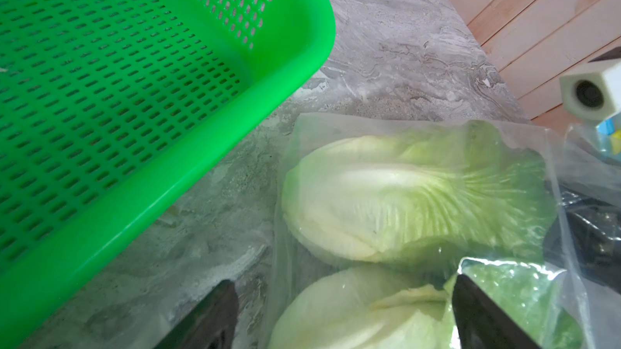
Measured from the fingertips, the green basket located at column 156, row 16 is 25 cm away.
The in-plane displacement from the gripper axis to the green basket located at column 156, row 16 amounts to 16 cm to the left and 8 cm up.
